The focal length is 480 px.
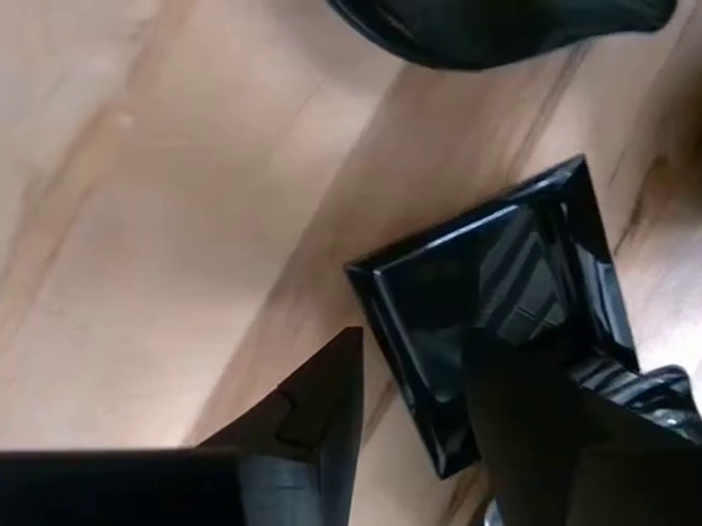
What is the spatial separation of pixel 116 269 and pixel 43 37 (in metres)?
0.051

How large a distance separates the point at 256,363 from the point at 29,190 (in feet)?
0.211

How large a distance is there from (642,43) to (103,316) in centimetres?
15.6

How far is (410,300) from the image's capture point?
0.109 m

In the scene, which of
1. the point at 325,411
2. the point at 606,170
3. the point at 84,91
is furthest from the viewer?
the point at 606,170

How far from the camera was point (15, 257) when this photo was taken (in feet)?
0.359

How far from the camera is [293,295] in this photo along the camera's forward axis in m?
0.121

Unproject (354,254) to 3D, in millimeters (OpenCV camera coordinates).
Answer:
(1, -2, 121)

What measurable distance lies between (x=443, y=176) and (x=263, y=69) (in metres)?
0.050

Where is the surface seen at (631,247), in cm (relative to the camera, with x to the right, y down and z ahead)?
(8.2, -0.5, 13.5)

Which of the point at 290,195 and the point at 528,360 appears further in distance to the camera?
the point at 290,195

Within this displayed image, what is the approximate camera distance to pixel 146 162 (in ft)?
0.355

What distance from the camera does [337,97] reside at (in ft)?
0.368

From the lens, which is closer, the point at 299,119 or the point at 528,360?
the point at 528,360

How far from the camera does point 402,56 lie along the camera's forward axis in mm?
89

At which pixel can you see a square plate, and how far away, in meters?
(497, 292), 0.113 meters

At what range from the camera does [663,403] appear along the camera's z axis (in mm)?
115

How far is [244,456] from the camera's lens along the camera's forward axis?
35 mm
